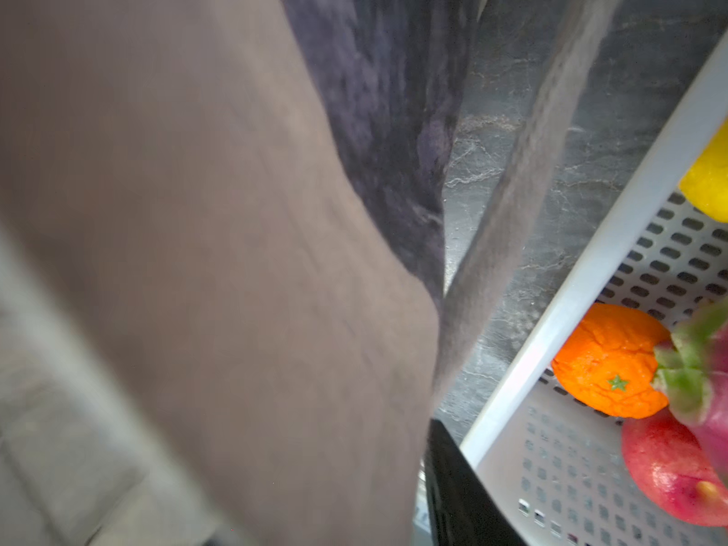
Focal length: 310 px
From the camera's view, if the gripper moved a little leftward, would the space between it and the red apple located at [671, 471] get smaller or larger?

Larger.

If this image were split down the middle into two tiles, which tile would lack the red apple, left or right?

Left.

